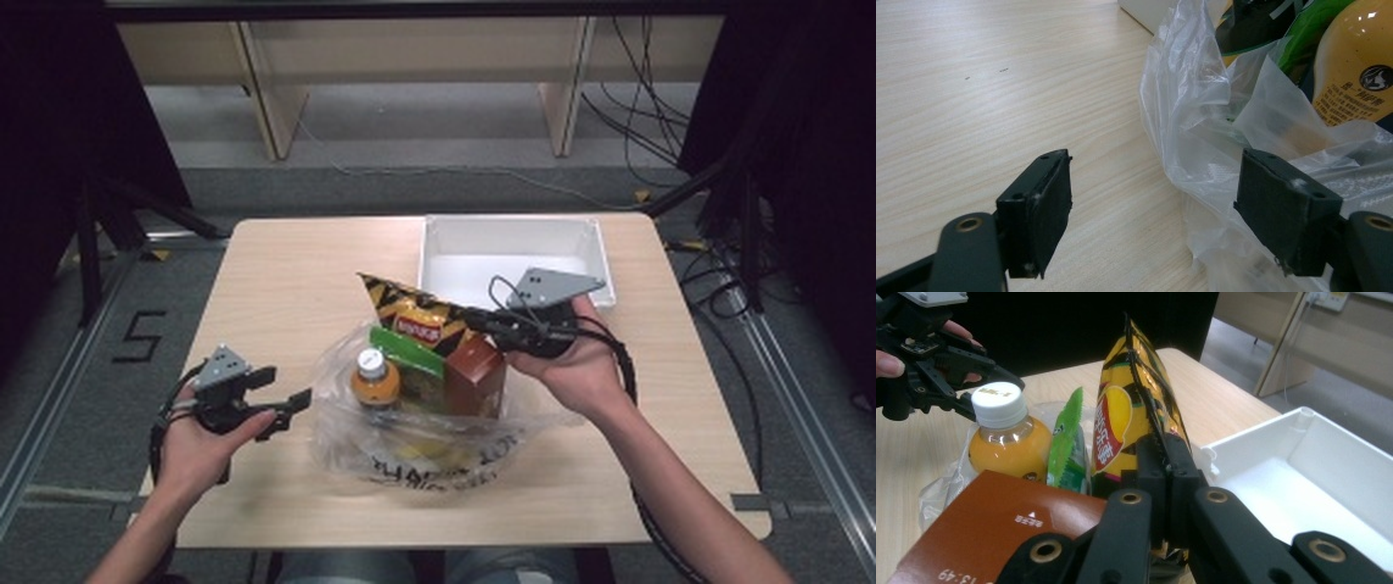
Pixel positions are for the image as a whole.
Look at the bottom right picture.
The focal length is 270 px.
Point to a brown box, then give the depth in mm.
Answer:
(991, 529), 79 mm

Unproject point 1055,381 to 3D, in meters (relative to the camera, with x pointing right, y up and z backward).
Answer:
(-0.147, 0.107, -0.495)

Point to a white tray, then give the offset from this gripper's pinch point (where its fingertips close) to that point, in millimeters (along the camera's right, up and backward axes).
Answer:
(1329, 451), offset (235, -11, -217)

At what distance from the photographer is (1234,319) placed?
1.736 m

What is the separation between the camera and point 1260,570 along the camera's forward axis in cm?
4.8

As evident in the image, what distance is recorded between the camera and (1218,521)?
0.204 feet

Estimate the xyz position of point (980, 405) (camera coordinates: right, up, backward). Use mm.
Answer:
(-94, 20, -160)

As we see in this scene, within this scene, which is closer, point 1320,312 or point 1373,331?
point 1373,331

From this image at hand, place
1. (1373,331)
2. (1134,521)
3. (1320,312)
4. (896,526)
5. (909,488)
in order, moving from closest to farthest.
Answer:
(1134,521) → (896,526) → (909,488) → (1373,331) → (1320,312)

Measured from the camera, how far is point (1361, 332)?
1.201m

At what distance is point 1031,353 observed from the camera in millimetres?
1269

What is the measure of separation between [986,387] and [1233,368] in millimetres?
2119

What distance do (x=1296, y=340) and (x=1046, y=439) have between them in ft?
5.485

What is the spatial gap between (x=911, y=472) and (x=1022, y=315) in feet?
3.358

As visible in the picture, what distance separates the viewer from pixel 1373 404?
179.6cm

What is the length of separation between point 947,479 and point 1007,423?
0.144m

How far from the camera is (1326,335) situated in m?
1.321

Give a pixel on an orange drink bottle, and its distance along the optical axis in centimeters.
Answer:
[1007,440], 17.6 centimeters

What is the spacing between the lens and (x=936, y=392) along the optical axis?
0.784 ft

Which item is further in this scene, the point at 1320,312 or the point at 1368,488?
the point at 1320,312

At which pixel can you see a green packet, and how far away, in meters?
(1070, 443), 0.143 meters
